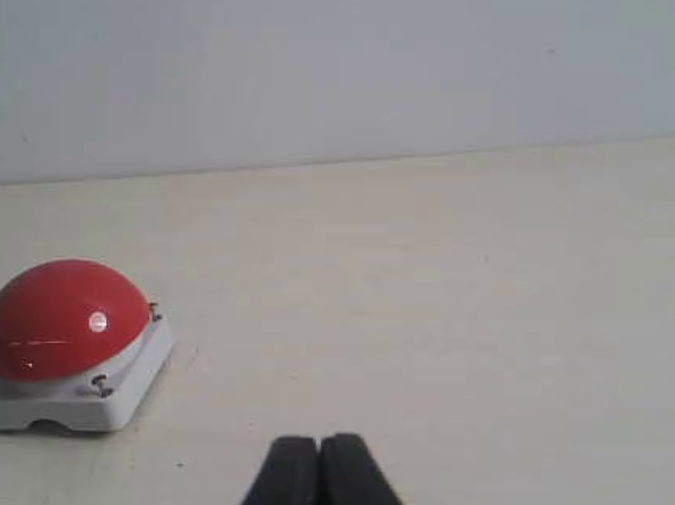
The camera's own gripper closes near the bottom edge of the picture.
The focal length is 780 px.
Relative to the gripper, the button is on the left.
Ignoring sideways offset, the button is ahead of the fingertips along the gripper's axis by 26.9 centimeters.
